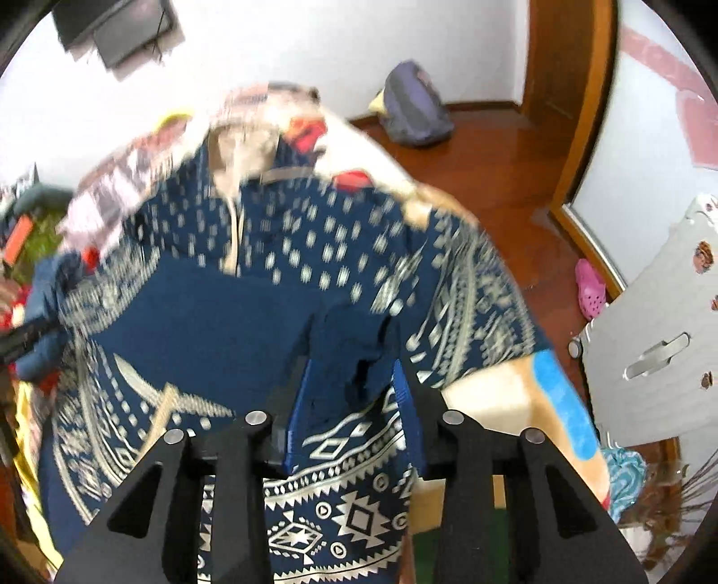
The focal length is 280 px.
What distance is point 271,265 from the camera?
0.276m

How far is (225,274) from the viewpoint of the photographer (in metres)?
0.278

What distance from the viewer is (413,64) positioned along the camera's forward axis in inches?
38.63

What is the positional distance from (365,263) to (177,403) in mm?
201

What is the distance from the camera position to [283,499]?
0.153 metres

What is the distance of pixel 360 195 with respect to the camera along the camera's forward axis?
0.251 metres

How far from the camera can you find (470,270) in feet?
0.767

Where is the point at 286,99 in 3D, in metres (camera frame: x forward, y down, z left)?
(0.531, -0.477, 0.155)

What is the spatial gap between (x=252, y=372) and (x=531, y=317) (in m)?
0.260

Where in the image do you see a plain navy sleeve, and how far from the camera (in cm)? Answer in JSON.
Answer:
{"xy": [202, 310], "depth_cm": 24.8}

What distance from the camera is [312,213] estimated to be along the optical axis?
273mm

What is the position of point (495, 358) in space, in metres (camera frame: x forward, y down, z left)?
(0.188, 0.046, -0.110)

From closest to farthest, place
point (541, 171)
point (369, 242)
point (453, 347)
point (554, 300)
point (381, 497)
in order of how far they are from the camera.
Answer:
point (381, 497), point (453, 347), point (369, 242), point (554, 300), point (541, 171)

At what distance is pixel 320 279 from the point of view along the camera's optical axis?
24.7 centimetres

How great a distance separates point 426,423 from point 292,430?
0.040m

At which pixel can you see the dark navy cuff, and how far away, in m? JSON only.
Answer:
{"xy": [350, 346], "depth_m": 0.199}

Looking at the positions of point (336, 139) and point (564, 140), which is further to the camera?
point (564, 140)

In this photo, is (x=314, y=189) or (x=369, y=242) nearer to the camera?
(x=369, y=242)

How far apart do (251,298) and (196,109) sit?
1.395m
